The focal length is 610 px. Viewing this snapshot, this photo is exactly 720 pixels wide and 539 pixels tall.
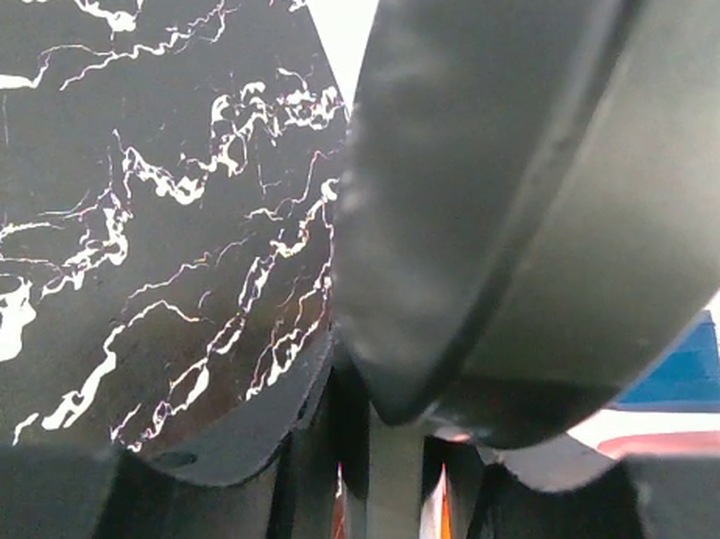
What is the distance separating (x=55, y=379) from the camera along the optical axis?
0.991 ft

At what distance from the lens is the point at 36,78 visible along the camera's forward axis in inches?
12.32

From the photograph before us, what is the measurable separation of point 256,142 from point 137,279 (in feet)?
0.542

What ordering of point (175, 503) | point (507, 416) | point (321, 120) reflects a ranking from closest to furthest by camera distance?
point (175, 503)
point (507, 416)
point (321, 120)

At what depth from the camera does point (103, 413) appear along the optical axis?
0.324m

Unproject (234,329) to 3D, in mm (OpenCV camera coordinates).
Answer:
(-86, 41, 426)

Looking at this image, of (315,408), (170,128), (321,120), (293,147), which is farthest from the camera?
(321,120)

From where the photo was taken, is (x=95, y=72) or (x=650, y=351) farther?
(x=95, y=72)

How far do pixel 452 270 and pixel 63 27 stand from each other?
34.2cm

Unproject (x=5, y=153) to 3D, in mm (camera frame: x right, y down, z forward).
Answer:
(-166, -55, 294)

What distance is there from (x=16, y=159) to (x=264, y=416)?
0.267 metres

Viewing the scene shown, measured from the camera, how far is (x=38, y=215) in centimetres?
30.5

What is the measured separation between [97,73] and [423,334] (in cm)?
34.1

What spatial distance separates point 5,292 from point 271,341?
0.675 ft

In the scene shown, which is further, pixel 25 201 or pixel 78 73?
pixel 78 73

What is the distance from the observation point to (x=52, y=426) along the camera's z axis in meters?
0.298

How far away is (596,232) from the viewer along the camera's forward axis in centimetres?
5.1

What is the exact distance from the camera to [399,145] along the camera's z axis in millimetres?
71

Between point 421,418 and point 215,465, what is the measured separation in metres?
0.024

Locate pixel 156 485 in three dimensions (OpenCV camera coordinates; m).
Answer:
(-0.013, 0.014, 0.040)

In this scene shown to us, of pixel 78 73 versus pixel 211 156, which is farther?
pixel 211 156

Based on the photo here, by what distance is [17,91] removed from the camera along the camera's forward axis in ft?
0.996

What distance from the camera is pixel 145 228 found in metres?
0.365
